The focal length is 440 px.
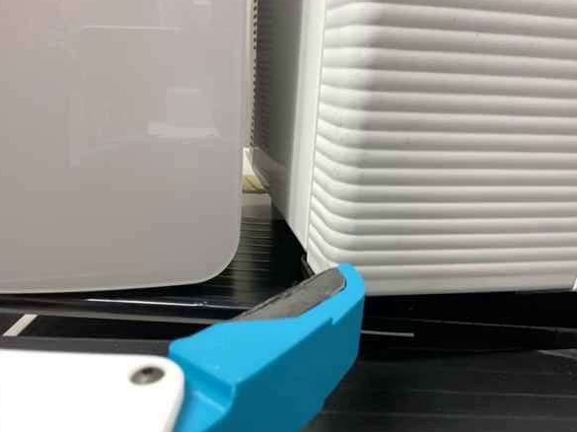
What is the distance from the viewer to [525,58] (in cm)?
16.6

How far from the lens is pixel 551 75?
0.556 feet

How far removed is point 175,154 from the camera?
0.712 feet

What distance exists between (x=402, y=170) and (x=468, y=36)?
0.174 feet

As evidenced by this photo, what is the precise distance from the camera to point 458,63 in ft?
0.547

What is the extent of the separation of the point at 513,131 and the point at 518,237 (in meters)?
0.046

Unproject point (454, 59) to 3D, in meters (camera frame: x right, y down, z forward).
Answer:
(0.061, -0.058, 0.166)

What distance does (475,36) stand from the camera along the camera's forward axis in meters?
0.164

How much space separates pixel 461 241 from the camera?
0.191 metres

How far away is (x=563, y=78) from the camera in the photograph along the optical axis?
170mm

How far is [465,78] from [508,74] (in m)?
0.017

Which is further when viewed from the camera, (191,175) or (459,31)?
(191,175)

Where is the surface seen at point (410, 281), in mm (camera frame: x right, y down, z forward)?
(54, 29, 198)

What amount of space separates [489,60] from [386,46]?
0.039 m

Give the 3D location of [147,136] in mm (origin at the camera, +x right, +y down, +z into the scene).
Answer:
(-67, -38, 212)

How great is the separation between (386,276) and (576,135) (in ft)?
0.305

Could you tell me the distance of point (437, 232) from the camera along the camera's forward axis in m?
0.191

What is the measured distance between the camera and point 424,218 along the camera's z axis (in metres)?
0.188

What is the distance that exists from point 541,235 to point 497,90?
66 mm
